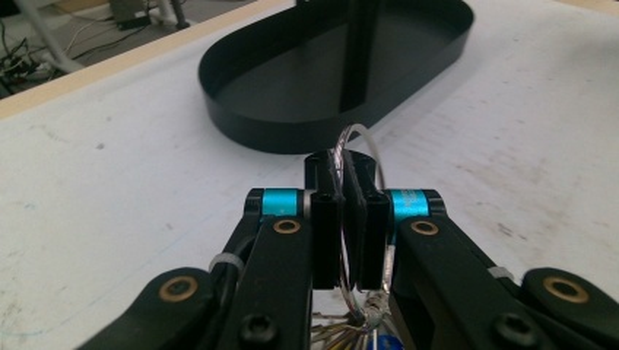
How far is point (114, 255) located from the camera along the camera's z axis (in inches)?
7.06

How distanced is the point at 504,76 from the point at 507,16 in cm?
13.9

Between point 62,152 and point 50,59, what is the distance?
5.334 ft

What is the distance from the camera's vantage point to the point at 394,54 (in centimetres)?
32.0

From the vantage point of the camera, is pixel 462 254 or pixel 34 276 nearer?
pixel 462 254

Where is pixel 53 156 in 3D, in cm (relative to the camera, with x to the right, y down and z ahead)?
(-19.0, -1.4, 23.2)

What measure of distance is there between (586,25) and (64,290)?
53.3 centimetres

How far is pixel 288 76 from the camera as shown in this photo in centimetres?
29.7

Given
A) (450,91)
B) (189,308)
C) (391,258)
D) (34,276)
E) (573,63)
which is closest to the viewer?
(189,308)

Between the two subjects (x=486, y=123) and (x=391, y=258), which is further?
(x=486, y=123)

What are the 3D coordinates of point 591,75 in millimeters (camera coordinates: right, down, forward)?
(261, -93, 291)

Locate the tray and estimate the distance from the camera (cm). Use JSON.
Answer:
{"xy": [241, 118], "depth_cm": 21.3}

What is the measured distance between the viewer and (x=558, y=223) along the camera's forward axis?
189 millimetres

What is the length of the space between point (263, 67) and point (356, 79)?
0.114m

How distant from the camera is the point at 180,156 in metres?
0.230

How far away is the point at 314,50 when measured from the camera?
32.8 cm

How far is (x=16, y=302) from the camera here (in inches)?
6.41

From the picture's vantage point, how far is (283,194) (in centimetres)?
9.0

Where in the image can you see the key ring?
[364, 142]
